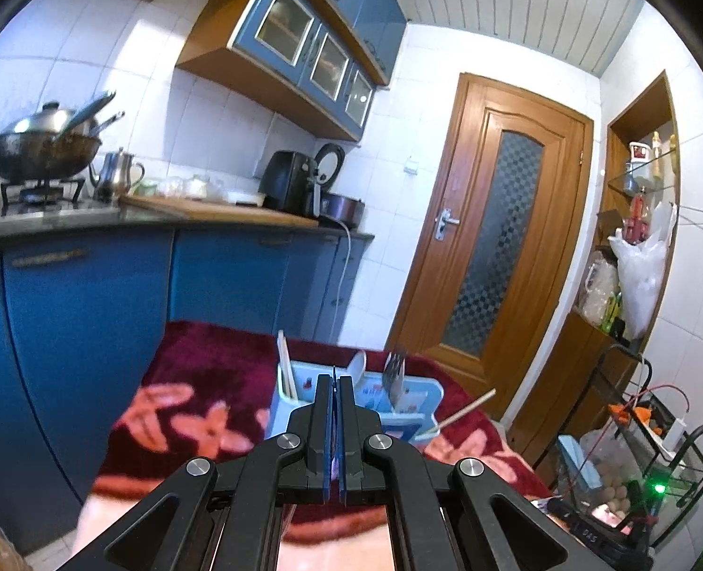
### closer one? pixel (217, 380) / pixel (398, 119)
pixel (217, 380)

### Please determine whether pixel (535, 112) is closer to the camera than pixel (215, 182). Return a boolean.
false

### Is pixel (347, 282) less than 0.65 m from the camera? Return a boolean.
false

### Am I right that pixel (169, 272) is closer to the camera than pixel (180, 390), or not? Return a boolean.
false

